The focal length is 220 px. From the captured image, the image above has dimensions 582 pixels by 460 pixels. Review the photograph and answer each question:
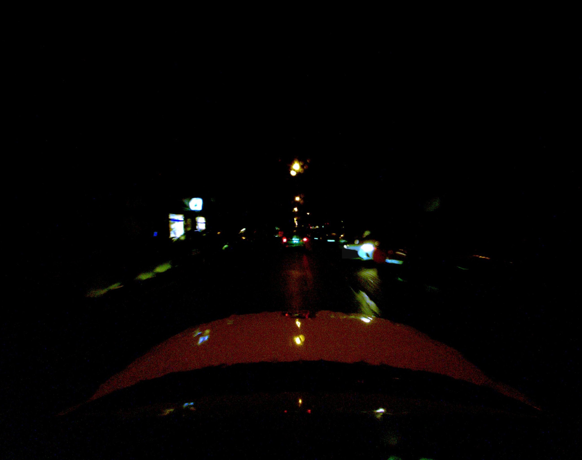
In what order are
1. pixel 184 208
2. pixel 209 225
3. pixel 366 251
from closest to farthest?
pixel 366 251 → pixel 184 208 → pixel 209 225

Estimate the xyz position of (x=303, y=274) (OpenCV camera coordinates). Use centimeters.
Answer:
(30, 160, 766)

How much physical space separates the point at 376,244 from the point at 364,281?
5.11 ft

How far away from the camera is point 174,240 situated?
25.5 ft

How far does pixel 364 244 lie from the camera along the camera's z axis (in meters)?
9.32

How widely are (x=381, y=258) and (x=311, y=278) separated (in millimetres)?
2424

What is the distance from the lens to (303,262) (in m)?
10.6

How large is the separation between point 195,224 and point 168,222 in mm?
4012

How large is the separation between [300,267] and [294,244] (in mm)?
7699

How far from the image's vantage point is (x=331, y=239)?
50.4 ft

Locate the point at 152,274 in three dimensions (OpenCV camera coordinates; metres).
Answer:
(-4.19, 1.32, 6.38)

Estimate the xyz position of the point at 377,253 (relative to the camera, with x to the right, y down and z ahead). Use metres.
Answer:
(2.77, 0.83, 7.32)

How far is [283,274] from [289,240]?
9.25 m

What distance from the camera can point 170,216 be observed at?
46.1 feet

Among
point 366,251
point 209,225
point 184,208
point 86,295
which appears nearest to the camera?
point 86,295

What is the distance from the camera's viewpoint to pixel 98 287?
4779 millimetres

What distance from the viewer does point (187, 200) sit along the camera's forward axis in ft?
53.7

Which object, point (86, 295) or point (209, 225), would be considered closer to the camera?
point (86, 295)

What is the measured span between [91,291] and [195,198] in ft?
45.7

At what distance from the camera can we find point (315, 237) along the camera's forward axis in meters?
23.1

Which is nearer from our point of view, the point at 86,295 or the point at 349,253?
the point at 86,295

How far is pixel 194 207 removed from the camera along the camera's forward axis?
53.8ft
